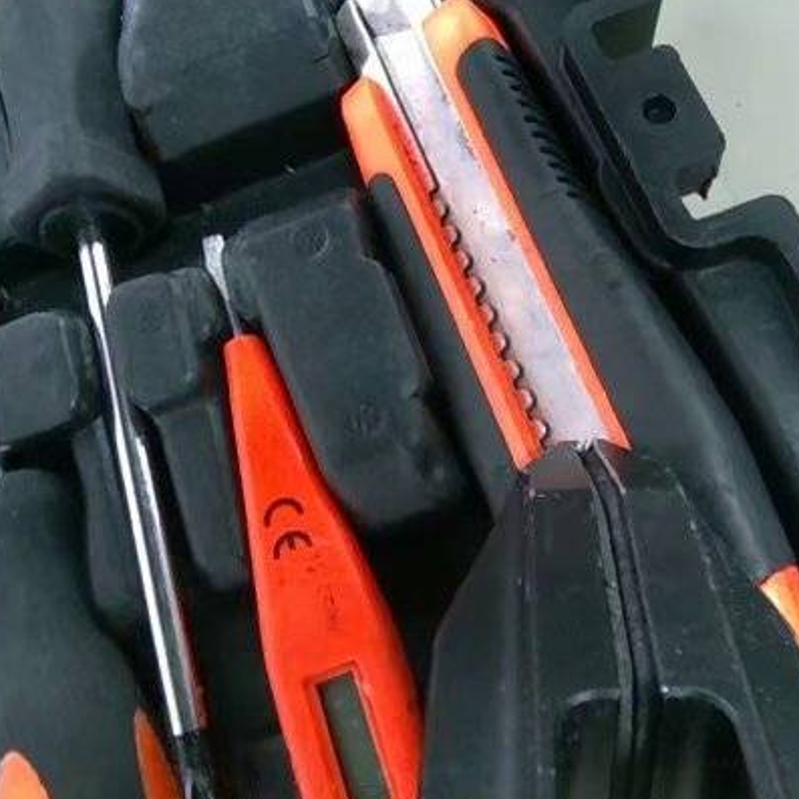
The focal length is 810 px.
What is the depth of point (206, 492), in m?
0.112
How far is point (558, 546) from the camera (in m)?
0.072
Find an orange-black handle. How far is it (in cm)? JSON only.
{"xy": [341, 677], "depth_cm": 10.1}
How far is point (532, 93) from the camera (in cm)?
11.8
